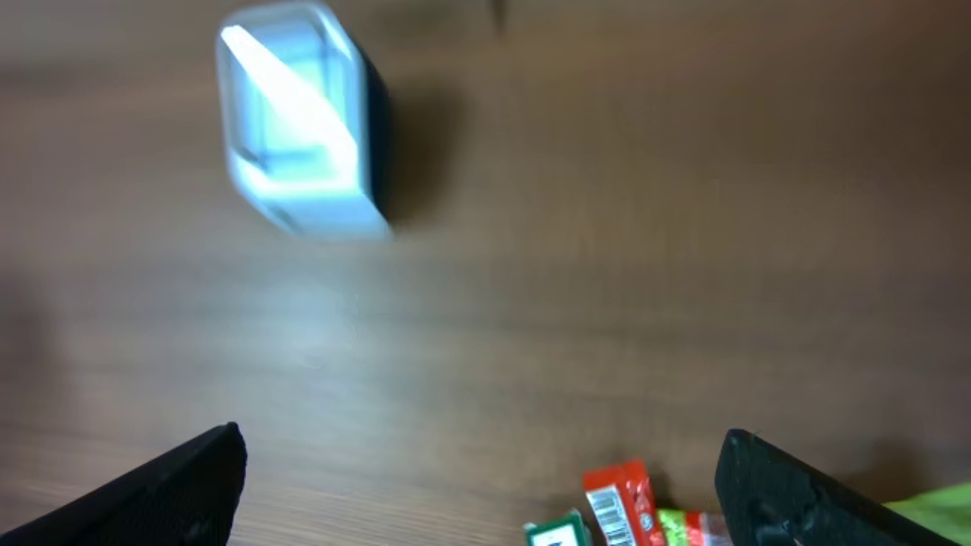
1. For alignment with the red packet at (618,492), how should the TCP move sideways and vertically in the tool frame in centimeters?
right by 7 cm and down by 15 cm
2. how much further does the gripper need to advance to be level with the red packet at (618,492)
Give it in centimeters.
12 cm
